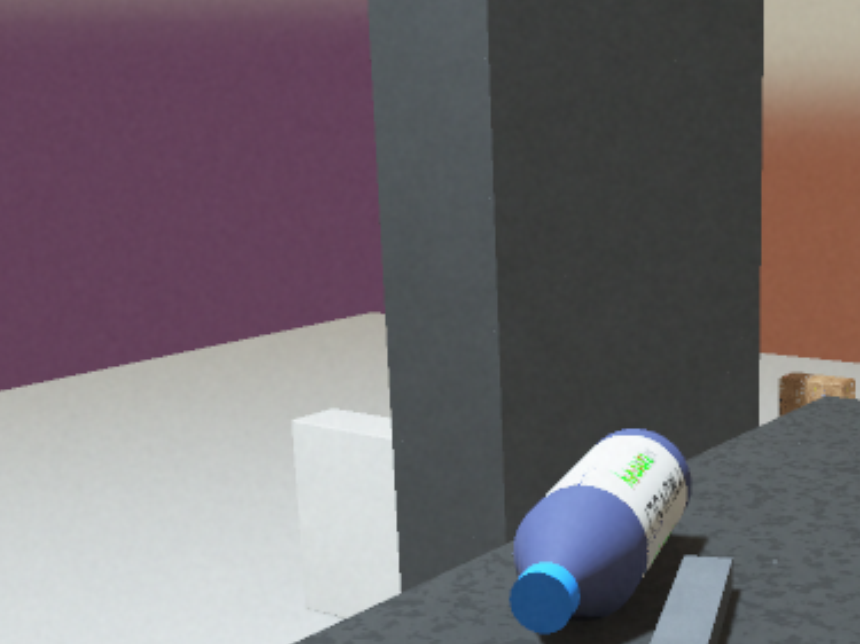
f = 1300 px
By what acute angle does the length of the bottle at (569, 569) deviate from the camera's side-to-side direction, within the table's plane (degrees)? about 68°
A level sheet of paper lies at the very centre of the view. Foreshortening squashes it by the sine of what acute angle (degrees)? about 10°
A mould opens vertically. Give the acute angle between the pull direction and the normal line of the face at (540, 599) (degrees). about 90°
